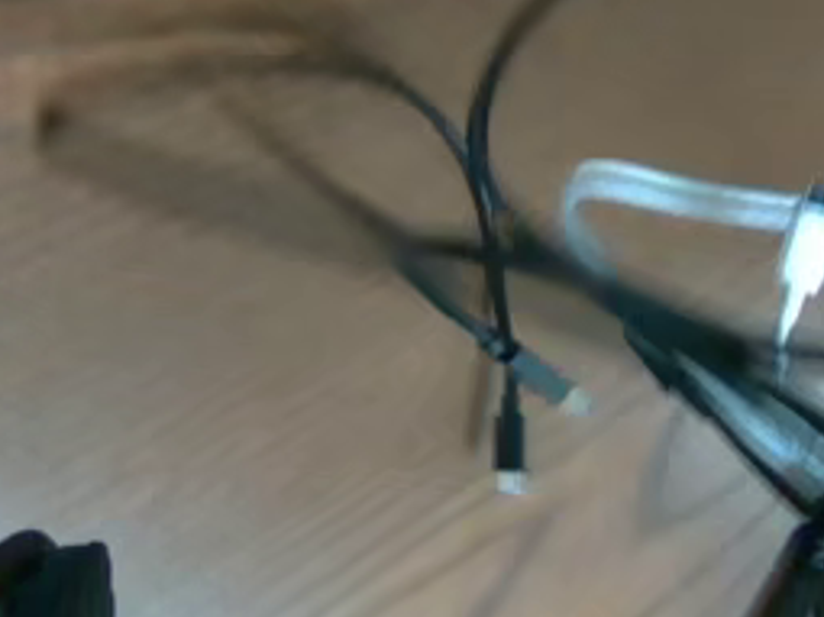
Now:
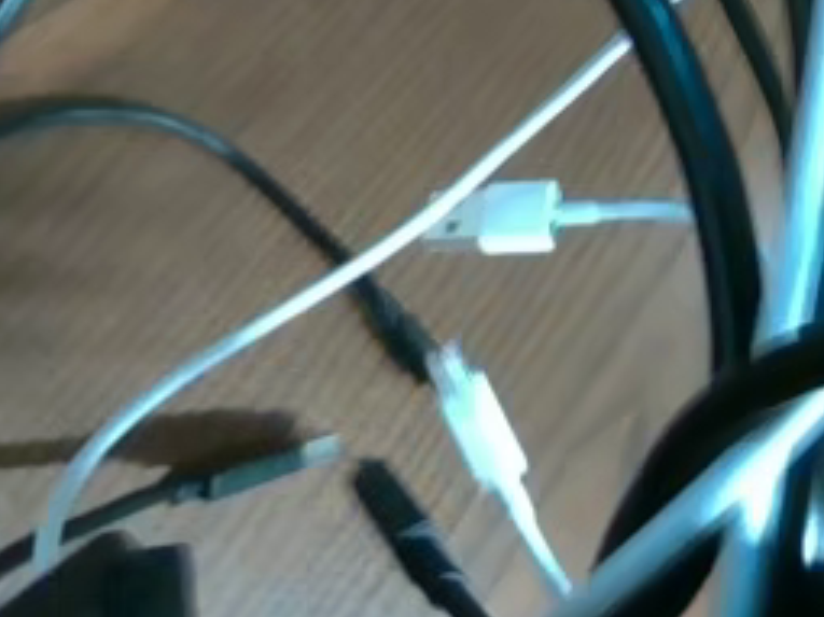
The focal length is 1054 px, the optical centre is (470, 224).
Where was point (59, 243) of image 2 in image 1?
[406, 86]
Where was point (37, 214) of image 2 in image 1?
[401, 61]
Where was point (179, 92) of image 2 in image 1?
[506, 24]
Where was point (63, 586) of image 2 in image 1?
on the gripper
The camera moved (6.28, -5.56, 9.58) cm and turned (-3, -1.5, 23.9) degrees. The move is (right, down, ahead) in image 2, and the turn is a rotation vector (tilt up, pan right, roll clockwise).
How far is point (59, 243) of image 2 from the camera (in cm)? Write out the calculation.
Match in image 1: (406, 86)
Lens distortion: small
Corrected for the turn = (406, 86) rotated by (3, 1.5, -23.9) degrees = (370, 64)
Parallax in x = 370 − 59 = 311 px
Pixels from centre = 370 − 470 = -100 px
Depth = (focal length × move right − pixels from centre × move ahead) / parallax = (1054 × 6.28 − (-100) × 9.58) / 311 = (6619.12 − (-958)) / 311 = 7577.12 / 311 = 24.4 cm
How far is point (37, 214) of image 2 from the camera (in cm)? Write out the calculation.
Match in image 1: (401, 61)
Lens distortion: small
Corrected for the turn = (401, 61) rotated by (3, 1.5, -23.9) degrees = (356, 43)
Parallax in x = 356 − 37 = 319 px
Pixels from centre = 356 − 470 = -114 px
Depth = (focal length × move right − pixels from centre × move ahead) / parallax = (1054 × 6.28 − (-114) × 9.58) / 319 = (6619.12 − (-1092.12)) / 319 = 7711.24 / 319 = 24.2 cm
